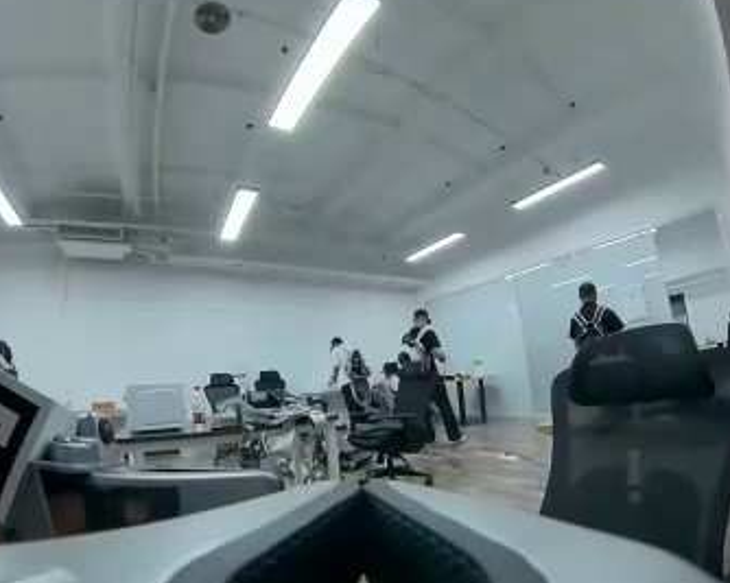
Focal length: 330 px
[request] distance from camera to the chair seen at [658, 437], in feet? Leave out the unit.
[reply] 1.6
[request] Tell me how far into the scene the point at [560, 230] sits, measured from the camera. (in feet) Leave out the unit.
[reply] 14.4
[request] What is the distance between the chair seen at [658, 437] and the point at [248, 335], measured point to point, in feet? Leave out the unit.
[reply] 15.7
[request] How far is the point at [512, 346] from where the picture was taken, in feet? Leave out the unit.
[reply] 15.6
